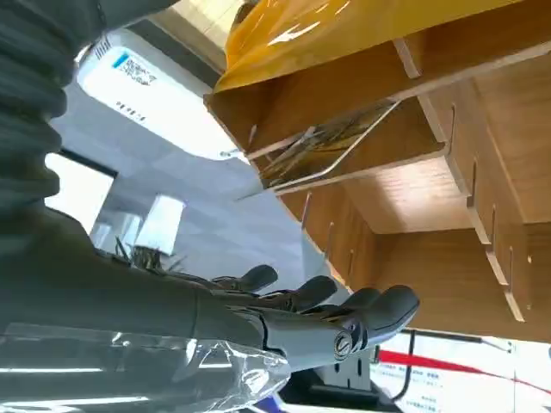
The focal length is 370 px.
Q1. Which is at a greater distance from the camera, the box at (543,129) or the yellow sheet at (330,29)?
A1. the box

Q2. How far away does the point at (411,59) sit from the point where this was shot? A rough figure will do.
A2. roughly 12 cm

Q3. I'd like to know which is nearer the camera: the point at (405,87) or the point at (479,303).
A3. the point at (405,87)

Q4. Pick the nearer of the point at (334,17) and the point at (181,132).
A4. the point at (334,17)

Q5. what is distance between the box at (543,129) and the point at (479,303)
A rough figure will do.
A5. roughly 9 cm

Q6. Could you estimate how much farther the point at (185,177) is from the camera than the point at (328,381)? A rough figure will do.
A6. roughly 154 cm

